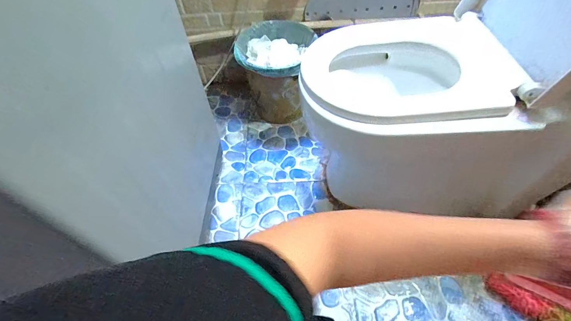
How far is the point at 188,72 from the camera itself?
2.227 feet

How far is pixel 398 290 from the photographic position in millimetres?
712

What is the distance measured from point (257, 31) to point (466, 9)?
0.61m

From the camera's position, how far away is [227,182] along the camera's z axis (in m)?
0.93

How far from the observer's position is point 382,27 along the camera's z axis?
700 mm

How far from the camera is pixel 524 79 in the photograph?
0.52 m

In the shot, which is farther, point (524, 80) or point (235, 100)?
point (235, 100)

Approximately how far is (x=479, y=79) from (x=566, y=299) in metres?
0.49

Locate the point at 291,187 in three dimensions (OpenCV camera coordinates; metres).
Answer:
(0.019, 0.084, 0.911)

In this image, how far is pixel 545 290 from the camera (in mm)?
607

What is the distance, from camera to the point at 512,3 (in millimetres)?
589

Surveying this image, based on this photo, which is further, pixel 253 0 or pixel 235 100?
pixel 235 100

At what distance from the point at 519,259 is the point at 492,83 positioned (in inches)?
15.68

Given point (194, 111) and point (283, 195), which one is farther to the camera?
point (283, 195)

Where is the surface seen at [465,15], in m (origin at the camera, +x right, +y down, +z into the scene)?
(0.422, -0.340, 0.677)

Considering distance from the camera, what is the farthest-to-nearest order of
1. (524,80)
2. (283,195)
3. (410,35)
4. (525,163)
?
(283,195) > (410,35) > (525,163) > (524,80)

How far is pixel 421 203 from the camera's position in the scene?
701 mm

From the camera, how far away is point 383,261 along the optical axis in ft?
0.99

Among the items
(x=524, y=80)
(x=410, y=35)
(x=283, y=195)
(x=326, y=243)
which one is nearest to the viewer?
(x=326, y=243)

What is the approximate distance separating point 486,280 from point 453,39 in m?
0.58

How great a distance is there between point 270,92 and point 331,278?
30.36 inches

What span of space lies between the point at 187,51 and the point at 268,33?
16.56 inches

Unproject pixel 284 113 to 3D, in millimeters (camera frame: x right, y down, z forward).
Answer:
(-2, -167, 1020)
